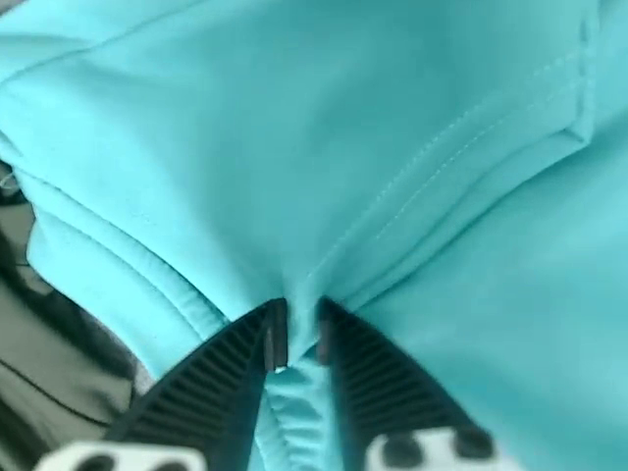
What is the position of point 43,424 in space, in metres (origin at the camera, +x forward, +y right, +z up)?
(0.137, -0.083, -0.058)

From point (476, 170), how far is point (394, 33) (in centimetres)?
3.9

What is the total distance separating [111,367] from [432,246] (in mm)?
105

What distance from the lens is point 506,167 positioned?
0.11m

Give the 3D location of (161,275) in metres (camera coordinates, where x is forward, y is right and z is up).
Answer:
(0.122, -0.042, -0.011)

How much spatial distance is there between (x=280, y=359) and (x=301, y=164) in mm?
53

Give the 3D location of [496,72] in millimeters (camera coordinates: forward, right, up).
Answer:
(106, 44, 39)

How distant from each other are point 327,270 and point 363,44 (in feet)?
0.19

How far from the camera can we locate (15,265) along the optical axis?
0.403 feet

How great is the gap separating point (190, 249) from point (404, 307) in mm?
61

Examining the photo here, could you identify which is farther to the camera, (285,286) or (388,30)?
(285,286)

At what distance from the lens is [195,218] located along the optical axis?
0.12m

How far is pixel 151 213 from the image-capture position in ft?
0.38

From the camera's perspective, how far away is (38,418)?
5.35 inches

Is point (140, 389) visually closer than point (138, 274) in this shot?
No

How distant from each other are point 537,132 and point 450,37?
0.03m

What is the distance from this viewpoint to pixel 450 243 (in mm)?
122

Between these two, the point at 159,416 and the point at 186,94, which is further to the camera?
the point at 186,94

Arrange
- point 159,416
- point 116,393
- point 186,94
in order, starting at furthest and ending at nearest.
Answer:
1. point 116,393
2. point 186,94
3. point 159,416

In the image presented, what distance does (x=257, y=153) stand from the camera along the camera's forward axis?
0.365ft

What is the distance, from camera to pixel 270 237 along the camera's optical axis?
11.9 centimetres

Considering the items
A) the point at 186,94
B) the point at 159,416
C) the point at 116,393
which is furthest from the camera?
the point at 116,393

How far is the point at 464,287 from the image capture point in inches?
4.85
